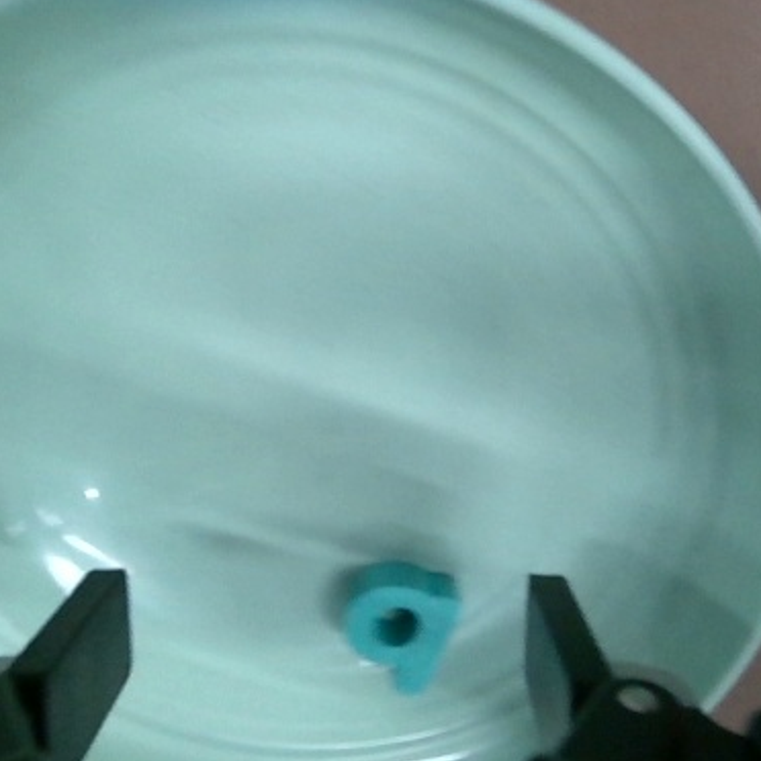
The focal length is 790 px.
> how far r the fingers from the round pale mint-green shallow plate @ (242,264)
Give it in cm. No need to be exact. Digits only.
7
